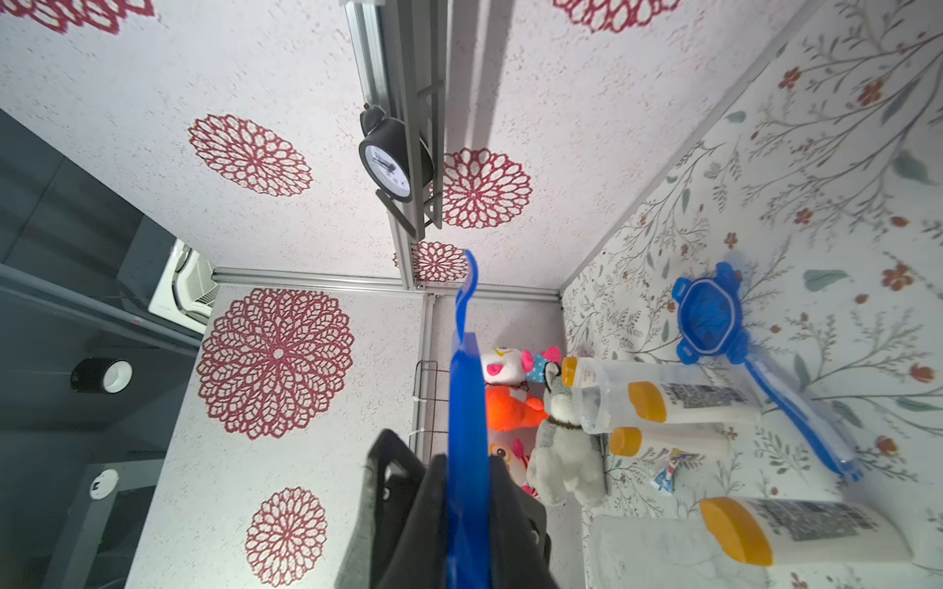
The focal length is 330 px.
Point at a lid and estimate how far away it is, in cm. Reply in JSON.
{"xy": [734, 528], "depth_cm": 21.7}
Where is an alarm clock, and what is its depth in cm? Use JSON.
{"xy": [384, 158], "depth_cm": 38.2}
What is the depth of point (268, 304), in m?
0.896
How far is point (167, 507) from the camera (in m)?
0.724
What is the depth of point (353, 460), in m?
0.784
